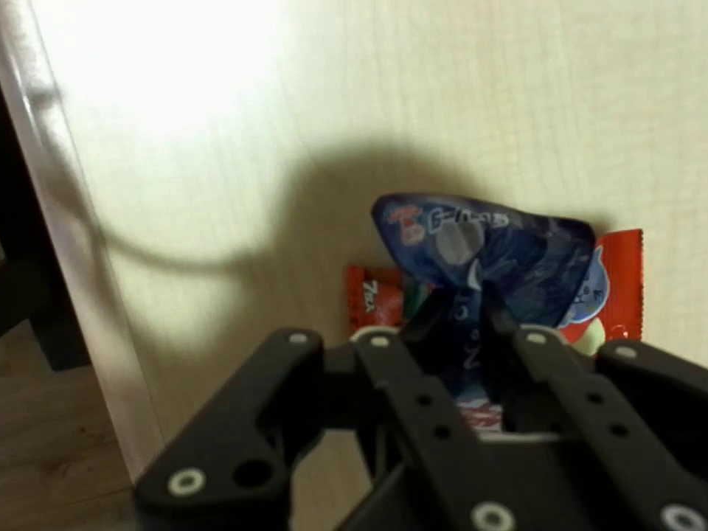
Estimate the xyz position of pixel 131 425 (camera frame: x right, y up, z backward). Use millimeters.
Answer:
(-105, -76, -258)

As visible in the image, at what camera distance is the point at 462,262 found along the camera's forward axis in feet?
0.516

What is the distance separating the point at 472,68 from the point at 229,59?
0.107m

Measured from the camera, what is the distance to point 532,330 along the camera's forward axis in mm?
133

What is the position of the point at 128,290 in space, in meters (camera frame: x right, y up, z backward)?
(-0.101, -0.011, -0.245)

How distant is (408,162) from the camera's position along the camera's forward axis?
24.8 centimetres

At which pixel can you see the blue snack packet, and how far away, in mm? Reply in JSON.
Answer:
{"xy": [515, 251], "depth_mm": 158}

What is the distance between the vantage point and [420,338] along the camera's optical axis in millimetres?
134

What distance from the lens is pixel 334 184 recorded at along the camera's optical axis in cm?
24.7

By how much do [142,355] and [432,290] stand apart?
6.17 inches

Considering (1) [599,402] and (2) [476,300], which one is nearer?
(1) [599,402]

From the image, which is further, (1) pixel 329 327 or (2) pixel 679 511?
(1) pixel 329 327

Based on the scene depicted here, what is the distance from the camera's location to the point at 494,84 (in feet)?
0.806

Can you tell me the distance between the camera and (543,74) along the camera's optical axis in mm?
248

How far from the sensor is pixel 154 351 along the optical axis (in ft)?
0.827

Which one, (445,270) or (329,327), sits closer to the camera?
(445,270)

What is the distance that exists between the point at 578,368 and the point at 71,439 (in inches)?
45.21

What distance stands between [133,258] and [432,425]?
0.190 m
